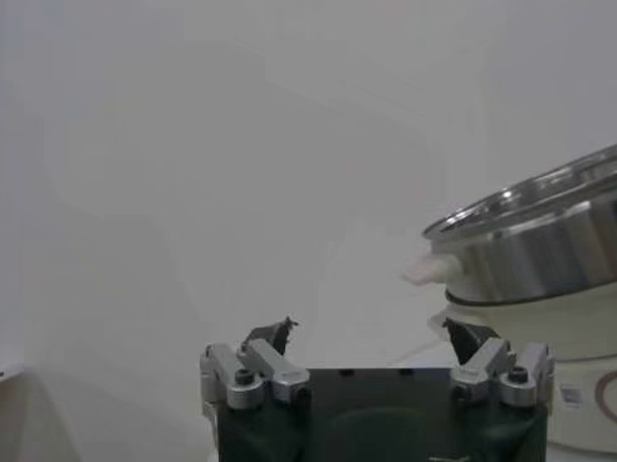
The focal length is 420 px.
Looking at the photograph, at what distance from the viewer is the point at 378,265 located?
0.708 meters

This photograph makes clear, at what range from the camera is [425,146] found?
72.1 centimetres

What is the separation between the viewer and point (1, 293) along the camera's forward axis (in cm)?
66.1

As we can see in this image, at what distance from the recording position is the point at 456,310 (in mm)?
377

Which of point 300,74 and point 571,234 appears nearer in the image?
point 571,234

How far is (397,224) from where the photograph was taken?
0.710 metres

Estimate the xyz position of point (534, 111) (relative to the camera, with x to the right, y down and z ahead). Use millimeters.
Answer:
(445, -236, 779)

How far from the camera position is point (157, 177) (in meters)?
0.675

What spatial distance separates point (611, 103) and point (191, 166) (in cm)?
81.8

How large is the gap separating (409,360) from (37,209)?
2.094 feet

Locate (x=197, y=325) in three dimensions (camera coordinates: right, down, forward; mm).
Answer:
(-175, 152, 680)

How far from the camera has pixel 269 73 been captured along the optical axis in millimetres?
689

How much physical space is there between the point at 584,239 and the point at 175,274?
1.881 feet

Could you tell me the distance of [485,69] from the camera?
778 millimetres

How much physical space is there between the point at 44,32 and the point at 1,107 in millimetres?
129

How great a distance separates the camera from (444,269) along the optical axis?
0.361 meters

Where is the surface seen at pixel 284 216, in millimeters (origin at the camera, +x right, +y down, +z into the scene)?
(-38, -24, 693)

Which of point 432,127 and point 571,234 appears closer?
point 571,234

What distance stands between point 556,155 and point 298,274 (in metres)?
0.557

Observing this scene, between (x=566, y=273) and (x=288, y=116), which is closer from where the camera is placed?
(x=566, y=273)

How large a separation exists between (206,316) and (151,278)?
0.345 ft
